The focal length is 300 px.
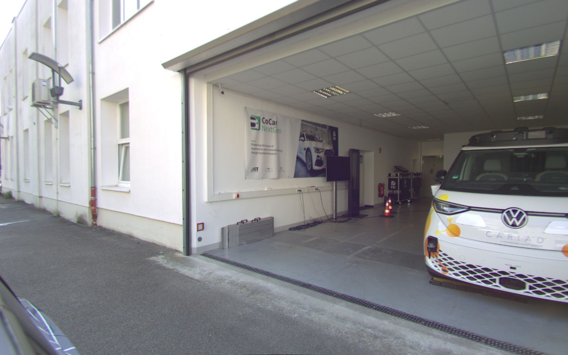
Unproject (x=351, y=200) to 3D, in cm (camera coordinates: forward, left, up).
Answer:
(968, -237, -75)

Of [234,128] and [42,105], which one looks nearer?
[234,128]

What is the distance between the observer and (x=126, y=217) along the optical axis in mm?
6838

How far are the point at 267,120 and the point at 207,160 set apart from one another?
1.88 m

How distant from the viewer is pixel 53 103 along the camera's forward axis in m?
9.70

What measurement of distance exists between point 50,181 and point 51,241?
19.5ft

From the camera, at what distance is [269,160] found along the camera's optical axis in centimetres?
669

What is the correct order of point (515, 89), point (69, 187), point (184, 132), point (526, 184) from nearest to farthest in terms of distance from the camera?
point (526, 184)
point (184, 132)
point (515, 89)
point (69, 187)

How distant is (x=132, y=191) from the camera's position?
6488 millimetres

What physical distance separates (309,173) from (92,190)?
5.79m

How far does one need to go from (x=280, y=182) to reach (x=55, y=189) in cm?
837

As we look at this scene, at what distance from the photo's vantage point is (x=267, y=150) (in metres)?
6.61

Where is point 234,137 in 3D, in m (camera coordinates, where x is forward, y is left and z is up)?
(5.89, 0.91, 0.76)

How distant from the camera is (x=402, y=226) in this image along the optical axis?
7815 millimetres

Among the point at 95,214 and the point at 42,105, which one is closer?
the point at 95,214

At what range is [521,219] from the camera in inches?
120

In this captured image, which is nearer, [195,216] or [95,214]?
[195,216]

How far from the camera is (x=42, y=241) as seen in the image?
6.64 metres

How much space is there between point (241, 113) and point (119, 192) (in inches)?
165

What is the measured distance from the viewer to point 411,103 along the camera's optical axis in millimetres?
6911

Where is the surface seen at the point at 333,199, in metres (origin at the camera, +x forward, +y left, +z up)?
(8.94, -1.64, -0.68)

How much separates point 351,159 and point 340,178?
4.64ft

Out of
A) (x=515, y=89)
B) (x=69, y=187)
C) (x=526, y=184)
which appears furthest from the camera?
(x=69, y=187)
